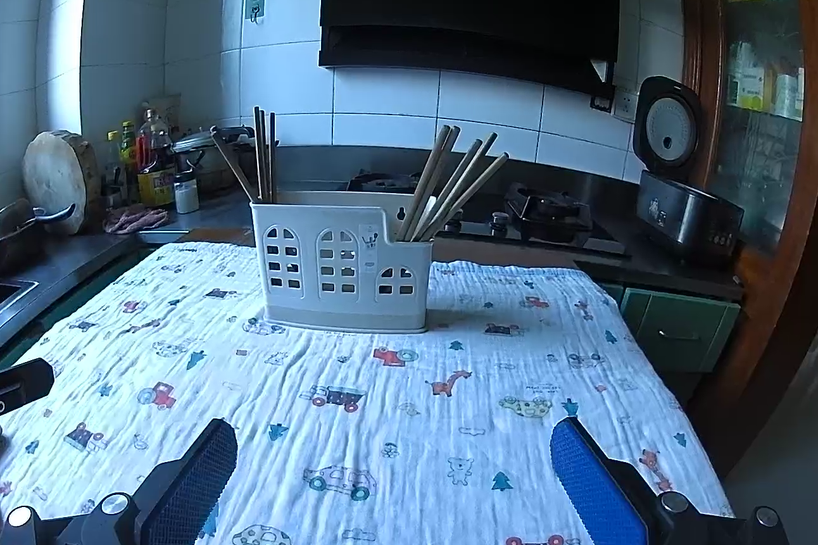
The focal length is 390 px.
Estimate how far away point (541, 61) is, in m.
0.916
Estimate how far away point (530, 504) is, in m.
0.245
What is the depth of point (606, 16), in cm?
76.7
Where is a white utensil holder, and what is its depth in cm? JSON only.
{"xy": [333, 266], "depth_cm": 40.2}
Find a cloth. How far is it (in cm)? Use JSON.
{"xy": [137, 218], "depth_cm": 79.5}
